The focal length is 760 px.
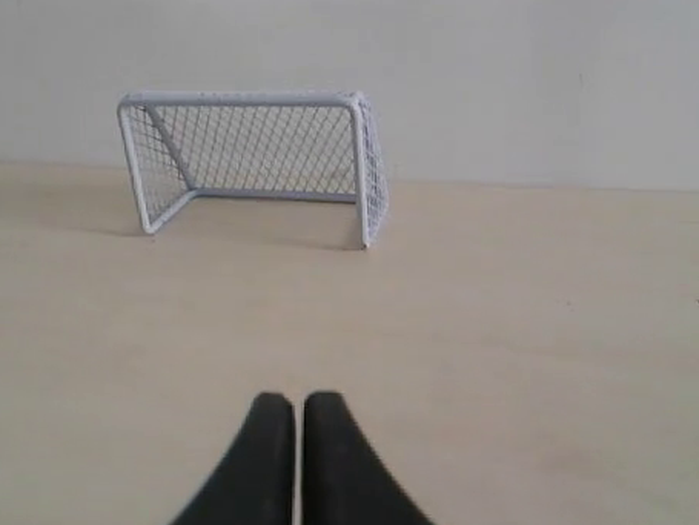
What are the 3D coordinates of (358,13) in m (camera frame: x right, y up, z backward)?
(0.008, 0.212, -0.641)

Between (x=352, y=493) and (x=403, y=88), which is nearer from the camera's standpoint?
(x=352, y=493)

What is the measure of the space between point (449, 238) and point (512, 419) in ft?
0.70

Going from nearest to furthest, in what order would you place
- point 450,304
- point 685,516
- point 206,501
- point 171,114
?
point 206,501 → point 685,516 → point 450,304 → point 171,114

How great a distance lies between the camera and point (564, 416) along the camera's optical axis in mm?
420

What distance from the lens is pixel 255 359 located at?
480 mm

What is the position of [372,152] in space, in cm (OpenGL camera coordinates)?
(1.8, 8.7, -59.9)

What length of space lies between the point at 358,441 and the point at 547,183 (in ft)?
2.00

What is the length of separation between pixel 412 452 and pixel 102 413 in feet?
0.60

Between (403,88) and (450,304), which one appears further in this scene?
(403,88)

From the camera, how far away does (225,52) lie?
2.268 feet

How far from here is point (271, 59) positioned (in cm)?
68.3

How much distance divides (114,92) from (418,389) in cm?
47.4

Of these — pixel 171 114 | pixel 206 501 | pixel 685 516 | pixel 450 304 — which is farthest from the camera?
pixel 171 114

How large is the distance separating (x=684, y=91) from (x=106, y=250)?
48.2 centimetres

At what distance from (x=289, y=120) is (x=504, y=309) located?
282 mm

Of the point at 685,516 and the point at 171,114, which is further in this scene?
the point at 171,114

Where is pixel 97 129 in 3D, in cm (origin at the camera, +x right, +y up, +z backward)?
(-26.2, 13.8, -77.4)

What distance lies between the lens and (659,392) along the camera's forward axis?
0.43 m

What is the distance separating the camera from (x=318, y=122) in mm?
679

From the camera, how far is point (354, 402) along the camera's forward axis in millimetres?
439

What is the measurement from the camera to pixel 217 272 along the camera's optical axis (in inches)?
22.98

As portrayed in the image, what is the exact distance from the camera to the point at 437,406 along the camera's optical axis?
43.3cm
